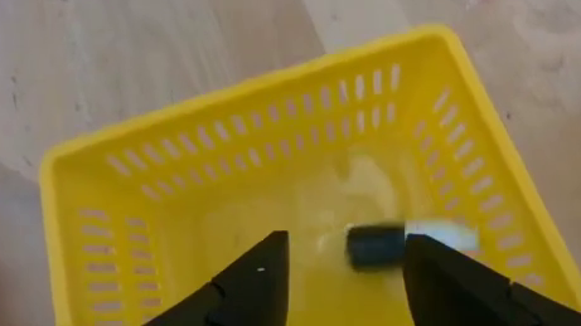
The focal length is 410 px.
Question: is the point at <88, 59> further away than 0.36 meters from cam
Answer: no

Question: What is the depth value of the point at <408, 63>? Measure in meters.
Answer: 0.153 meters

Question: By how much does the camera's distance to the point at <43, 63> exceed its distance to the point at <207, 144>? Measure in meters.
Answer: 0.067 meters

